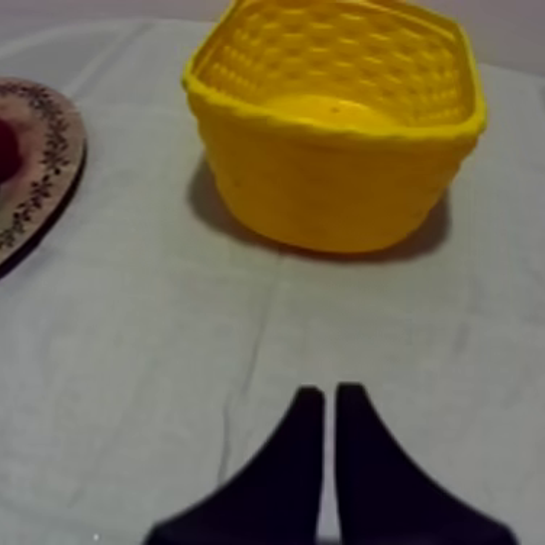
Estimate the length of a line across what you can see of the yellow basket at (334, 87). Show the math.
True size ≈ 16.0 cm
Edges: (199, 126), (483, 126)
Size in the image = 483 − 199 = 284 px
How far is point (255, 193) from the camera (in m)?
0.327
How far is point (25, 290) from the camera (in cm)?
30.4
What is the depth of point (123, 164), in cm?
39.7
